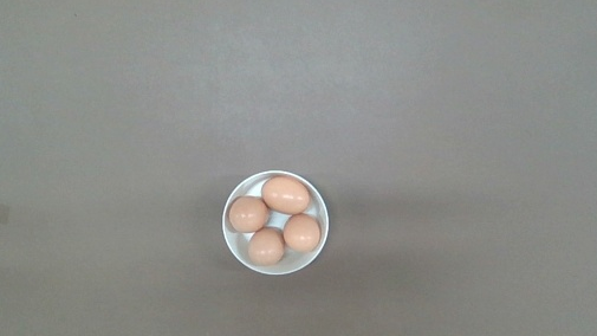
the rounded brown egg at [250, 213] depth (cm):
51.2
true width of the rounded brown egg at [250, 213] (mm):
46
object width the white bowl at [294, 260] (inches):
4.8
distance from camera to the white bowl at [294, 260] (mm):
527
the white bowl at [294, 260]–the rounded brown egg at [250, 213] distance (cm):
7.6
